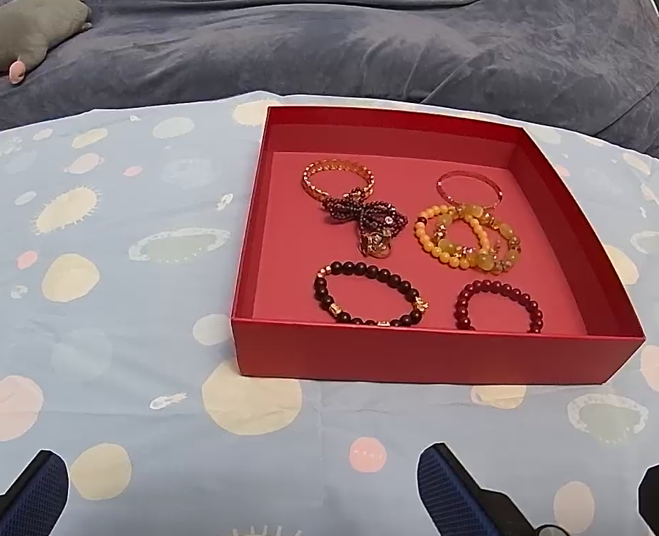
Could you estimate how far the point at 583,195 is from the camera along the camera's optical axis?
394 millimetres

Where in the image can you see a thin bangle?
(470, 188)

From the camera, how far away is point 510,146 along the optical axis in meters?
0.383

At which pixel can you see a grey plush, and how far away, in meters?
(29, 26), 0.743 meters

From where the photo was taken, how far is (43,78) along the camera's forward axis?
0.767 metres

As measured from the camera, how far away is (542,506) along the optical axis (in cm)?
18.4

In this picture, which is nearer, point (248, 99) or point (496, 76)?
point (248, 99)

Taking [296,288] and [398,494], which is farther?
[296,288]

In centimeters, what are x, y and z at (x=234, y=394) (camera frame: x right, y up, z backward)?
(-5.0, -6.7, -21.9)

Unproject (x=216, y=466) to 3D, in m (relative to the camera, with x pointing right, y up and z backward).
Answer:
(-0.053, -0.097, -0.190)

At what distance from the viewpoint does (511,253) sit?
0.304 m

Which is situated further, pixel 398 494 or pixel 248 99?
pixel 248 99

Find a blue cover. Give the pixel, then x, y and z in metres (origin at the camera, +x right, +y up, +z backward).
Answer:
[309, 9], at (-0.017, 0.667, -0.971)

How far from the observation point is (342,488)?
18.8cm

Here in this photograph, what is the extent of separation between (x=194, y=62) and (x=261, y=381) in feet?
2.603

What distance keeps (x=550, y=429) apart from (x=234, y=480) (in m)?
0.180

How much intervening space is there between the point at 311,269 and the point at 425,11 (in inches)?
43.89

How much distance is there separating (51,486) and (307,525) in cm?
12.9

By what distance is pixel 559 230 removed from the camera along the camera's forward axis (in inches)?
12.24

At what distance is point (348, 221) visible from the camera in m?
0.324

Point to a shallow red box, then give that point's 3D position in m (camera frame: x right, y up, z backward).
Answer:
[435,352], at (0.054, -0.041, -0.209)

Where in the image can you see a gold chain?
[337,177]
